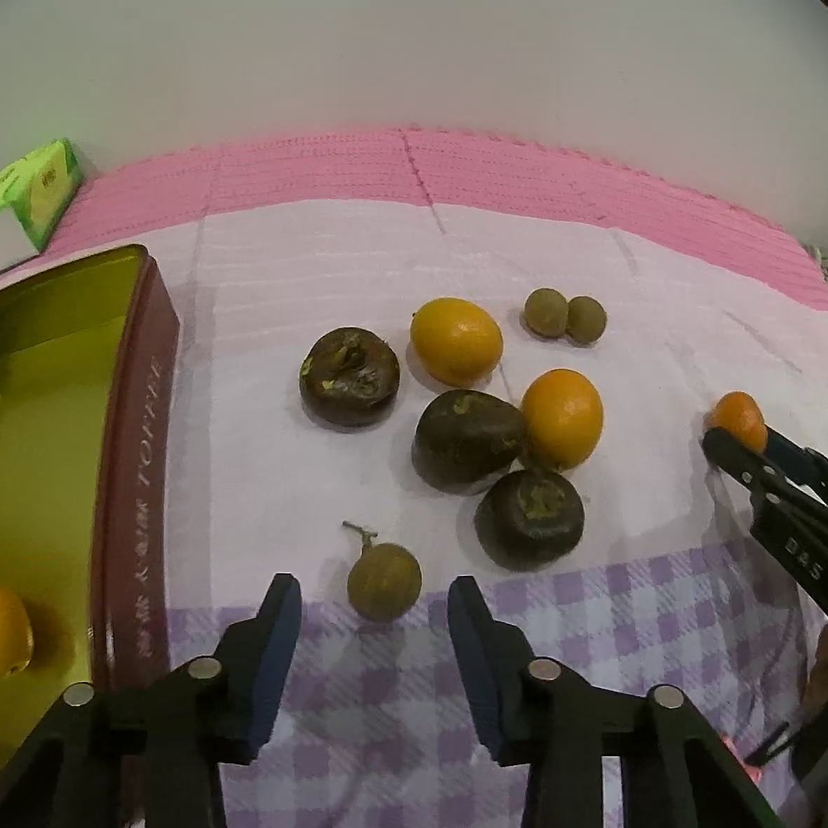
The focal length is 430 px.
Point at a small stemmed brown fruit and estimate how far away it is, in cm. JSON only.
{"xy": [385, 581], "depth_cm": 13.4}
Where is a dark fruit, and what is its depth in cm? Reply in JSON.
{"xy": [531, 518], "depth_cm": 14.2}
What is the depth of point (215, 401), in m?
0.182
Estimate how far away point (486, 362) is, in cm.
17.1
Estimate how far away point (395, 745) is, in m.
0.128
